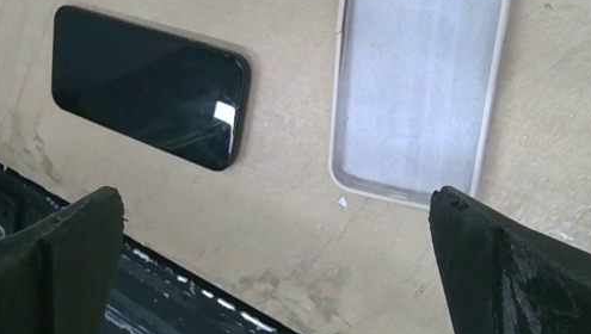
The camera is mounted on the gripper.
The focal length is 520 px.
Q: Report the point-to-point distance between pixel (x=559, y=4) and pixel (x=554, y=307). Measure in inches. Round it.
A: 7 in
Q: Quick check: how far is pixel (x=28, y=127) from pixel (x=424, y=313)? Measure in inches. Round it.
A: 12 in
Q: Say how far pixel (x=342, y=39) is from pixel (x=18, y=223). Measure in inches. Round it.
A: 12 in
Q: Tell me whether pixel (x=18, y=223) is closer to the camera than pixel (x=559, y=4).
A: no
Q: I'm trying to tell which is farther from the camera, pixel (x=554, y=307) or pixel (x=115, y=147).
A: pixel (x=115, y=147)
